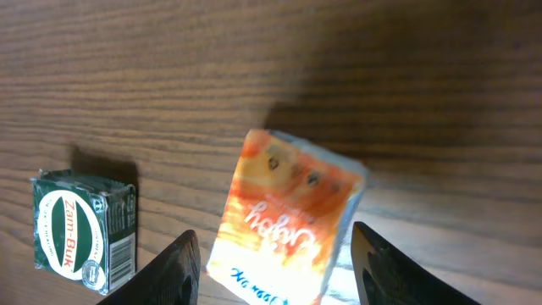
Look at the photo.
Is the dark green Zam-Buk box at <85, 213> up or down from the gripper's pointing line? down
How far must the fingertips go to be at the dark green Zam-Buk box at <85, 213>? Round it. 5 inches
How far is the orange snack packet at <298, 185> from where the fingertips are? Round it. 1 inch
